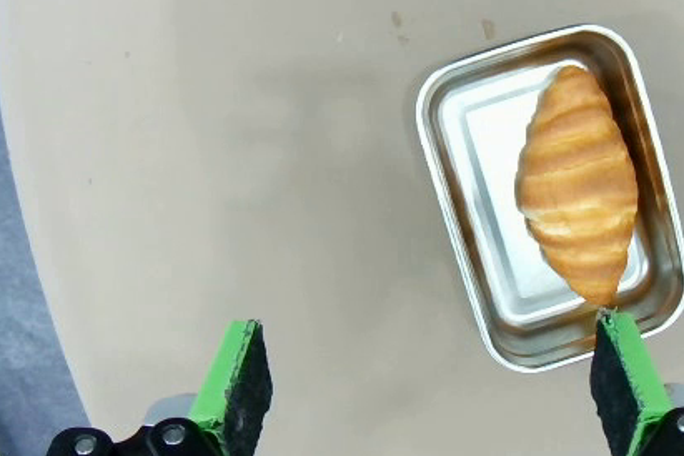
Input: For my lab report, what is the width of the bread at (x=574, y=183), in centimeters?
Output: 7.0 centimeters
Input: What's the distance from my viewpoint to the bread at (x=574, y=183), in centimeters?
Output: 33.1 centimeters
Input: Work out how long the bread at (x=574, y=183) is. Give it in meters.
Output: 0.136 meters
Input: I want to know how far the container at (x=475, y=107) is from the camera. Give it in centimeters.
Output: 36.9 centimeters
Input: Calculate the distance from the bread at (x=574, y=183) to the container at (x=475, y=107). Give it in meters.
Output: 0.080 meters
